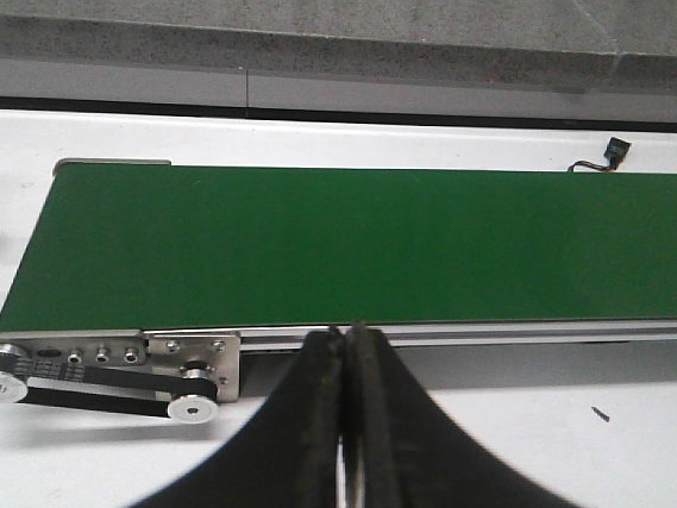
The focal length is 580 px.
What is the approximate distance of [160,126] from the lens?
22.72 inches

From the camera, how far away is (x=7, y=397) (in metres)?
0.308

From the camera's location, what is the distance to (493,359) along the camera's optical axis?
0.421 metres

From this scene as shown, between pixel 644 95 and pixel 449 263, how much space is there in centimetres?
41.4

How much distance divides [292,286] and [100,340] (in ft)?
0.360

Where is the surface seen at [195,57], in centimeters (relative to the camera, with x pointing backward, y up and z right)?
(-54.9, 18.5, -13.5)

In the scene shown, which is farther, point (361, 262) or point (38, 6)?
point (38, 6)

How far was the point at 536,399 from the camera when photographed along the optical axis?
40.0cm

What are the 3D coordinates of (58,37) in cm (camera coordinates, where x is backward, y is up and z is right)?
(-52.5, 19.5, -25.1)

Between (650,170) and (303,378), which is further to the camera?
(650,170)

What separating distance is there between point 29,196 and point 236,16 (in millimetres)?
248

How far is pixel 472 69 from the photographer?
0.581 m

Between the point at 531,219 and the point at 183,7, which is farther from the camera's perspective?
the point at 183,7

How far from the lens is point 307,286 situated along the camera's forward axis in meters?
0.358

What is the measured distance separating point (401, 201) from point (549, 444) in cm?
18.8

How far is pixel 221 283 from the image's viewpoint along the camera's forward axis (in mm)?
352

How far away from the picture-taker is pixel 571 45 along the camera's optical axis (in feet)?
1.922

